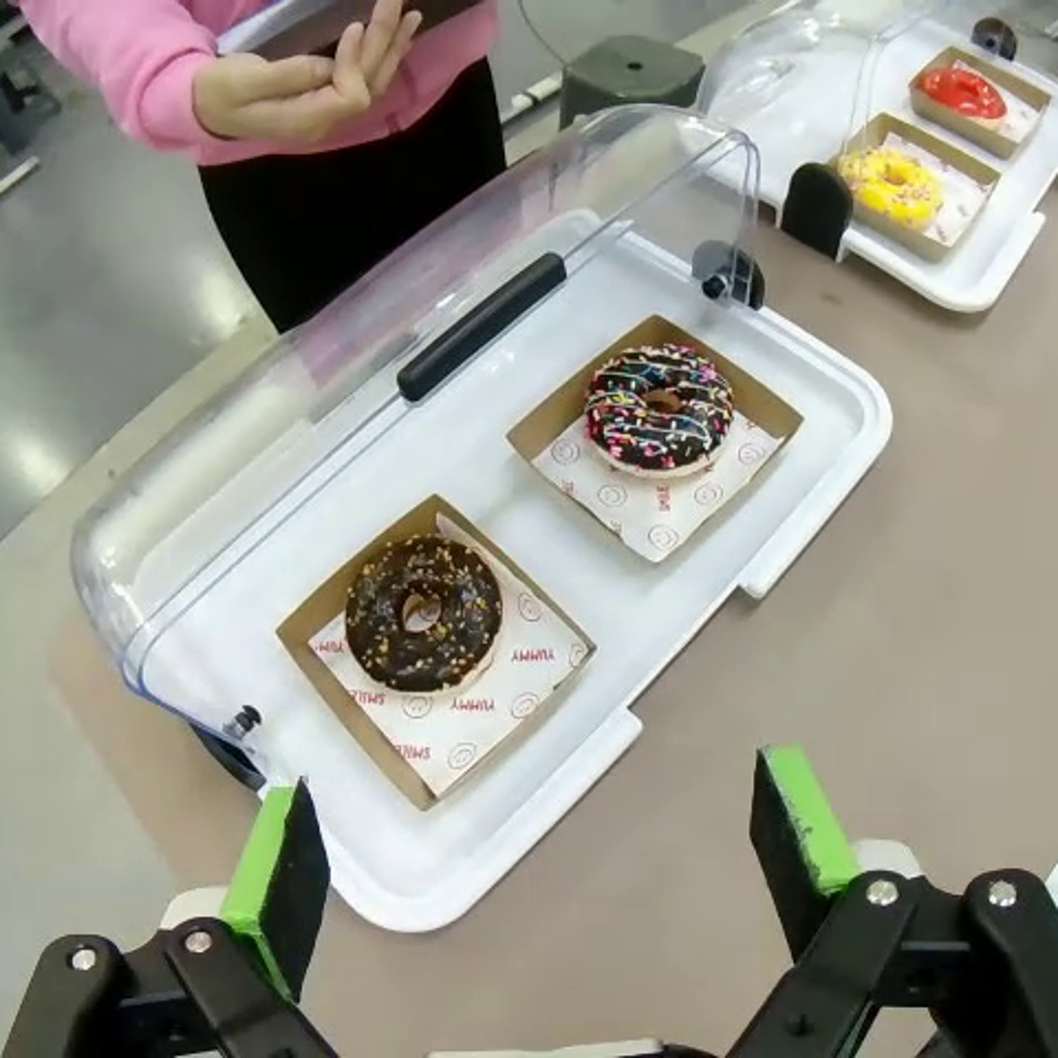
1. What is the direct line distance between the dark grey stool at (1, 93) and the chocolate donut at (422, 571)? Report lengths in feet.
10.8 feet
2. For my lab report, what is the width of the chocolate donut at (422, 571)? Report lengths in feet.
0.3 feet
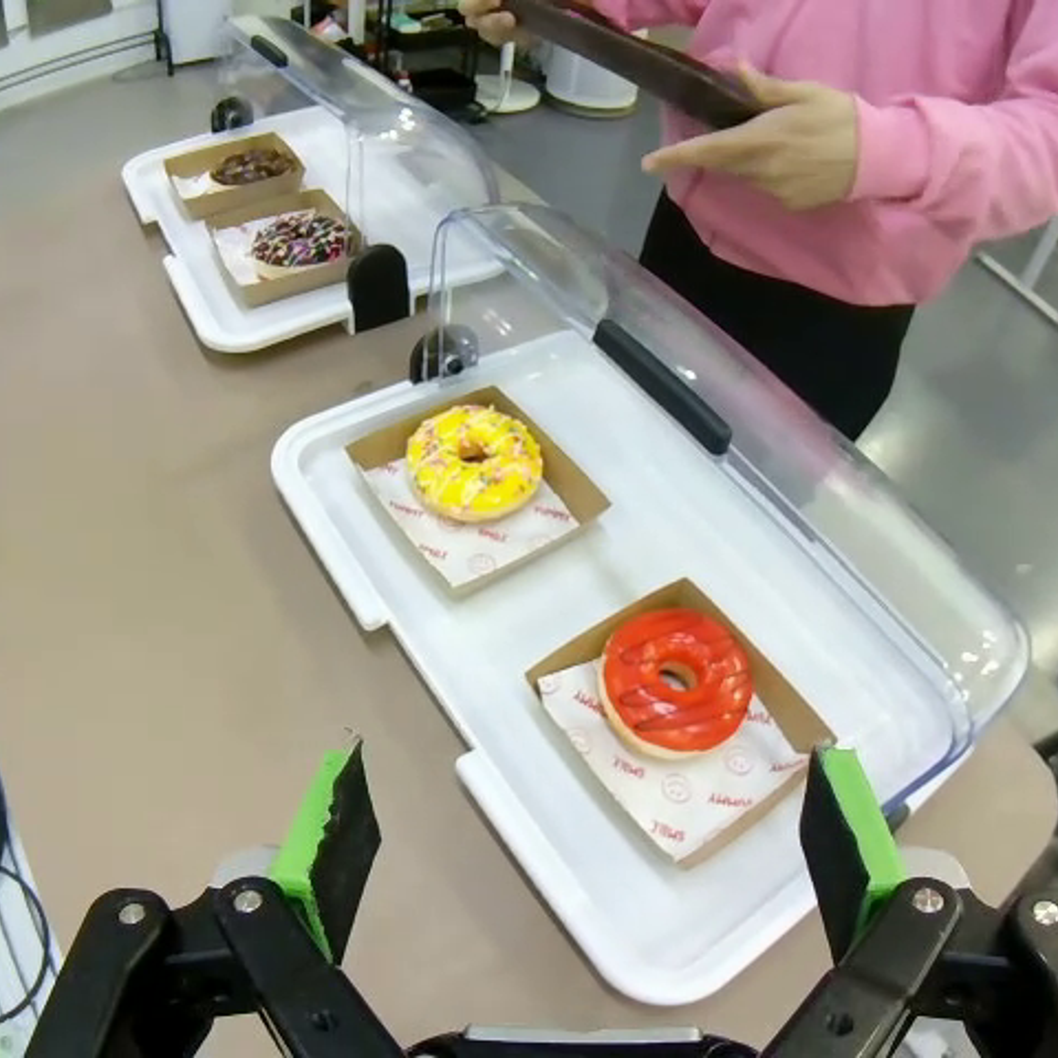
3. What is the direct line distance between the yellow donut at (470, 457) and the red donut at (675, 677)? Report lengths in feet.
0.7 feet
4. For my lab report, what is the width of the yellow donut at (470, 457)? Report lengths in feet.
0.3 feet
